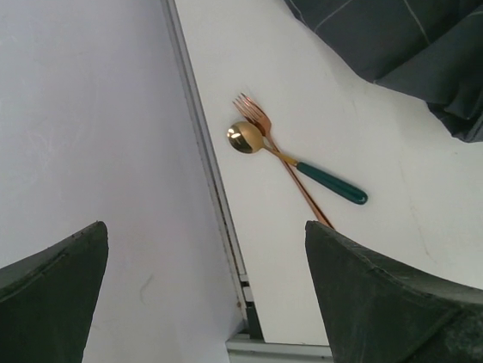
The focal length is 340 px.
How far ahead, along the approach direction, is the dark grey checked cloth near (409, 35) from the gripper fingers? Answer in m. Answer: 0.208 m.
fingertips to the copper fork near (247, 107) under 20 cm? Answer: No.
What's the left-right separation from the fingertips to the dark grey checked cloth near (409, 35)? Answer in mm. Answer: Right: 180 mm.
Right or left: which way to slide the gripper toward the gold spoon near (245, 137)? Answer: Right.
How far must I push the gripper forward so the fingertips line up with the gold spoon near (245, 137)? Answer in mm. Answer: 230 mm.
